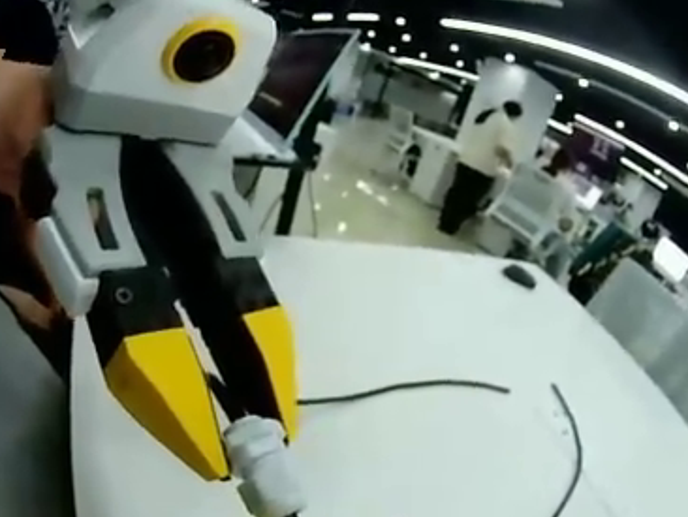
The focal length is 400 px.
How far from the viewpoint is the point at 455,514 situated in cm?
31.5

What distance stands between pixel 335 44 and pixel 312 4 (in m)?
5.576

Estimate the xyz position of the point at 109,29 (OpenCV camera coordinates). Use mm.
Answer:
(-69, -79, 97)

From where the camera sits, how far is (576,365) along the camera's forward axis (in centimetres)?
68.6

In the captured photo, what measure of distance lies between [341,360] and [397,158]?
182.60 inches

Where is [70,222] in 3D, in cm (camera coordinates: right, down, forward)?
(-8.4, -1.5, 10.4)

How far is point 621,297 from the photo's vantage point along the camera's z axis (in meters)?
0.988

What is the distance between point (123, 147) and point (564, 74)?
659.0 centimetres

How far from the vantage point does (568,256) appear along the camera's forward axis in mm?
2866

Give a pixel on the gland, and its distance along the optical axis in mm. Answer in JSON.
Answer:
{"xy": [260, 469], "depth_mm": 103}

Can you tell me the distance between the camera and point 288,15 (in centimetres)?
508.5

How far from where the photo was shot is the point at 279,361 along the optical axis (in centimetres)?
13.8

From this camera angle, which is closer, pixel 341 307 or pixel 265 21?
pixel 265 21

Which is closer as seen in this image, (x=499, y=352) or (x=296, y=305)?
(x=296, y=305)

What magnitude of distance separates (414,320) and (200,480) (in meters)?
0.413

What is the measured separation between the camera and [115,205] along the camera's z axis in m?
0.117

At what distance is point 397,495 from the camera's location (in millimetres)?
318

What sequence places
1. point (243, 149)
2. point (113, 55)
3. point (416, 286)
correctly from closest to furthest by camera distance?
1. point (113, 55)
2. point (243, 149)
3. point (416, 286)
